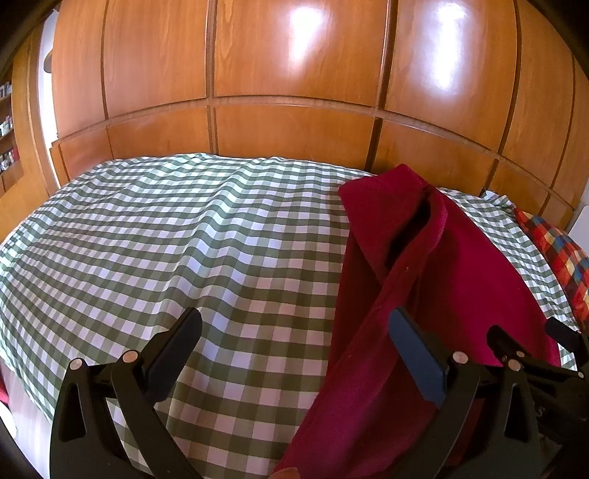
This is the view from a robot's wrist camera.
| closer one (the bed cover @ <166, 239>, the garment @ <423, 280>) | The garment |
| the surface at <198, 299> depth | 0.207 m |
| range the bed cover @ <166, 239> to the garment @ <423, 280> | 0.316 m |
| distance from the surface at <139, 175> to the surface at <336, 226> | 0.447 m |
